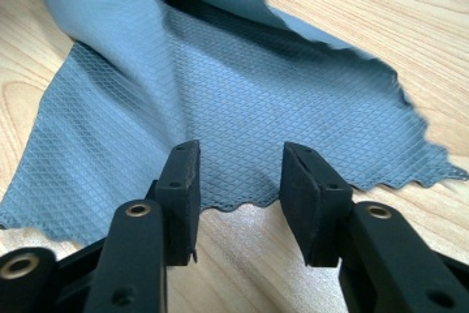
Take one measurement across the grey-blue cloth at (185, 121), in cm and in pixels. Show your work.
True size ≈ 17.6 cm
Edge pixels: (37, 121), (424, 121)
Apparent size = 424 - 37 = 387 px
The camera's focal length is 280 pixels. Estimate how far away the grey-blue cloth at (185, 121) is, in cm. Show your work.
Distance = focal length · true size / apparent size = 280 · 17.6 / 387 = 12.7 cm
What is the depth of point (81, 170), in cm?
11.3
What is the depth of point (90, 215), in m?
0.10
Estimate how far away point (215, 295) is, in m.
0.09
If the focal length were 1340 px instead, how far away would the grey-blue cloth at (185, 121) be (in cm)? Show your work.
Distance = focal length · true size / apparent size = 1340 · 17.6 / 387 = 60.9 cm
